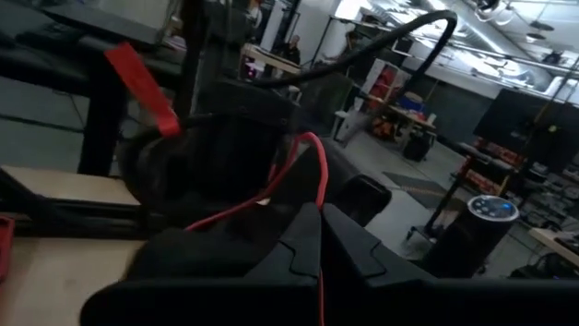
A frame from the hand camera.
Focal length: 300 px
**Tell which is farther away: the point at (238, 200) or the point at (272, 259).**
The point at (238, 200)

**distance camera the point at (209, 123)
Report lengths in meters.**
~0.18 m

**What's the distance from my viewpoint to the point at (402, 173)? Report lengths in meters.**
~4.57 m

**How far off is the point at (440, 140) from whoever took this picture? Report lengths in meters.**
~5.24 m

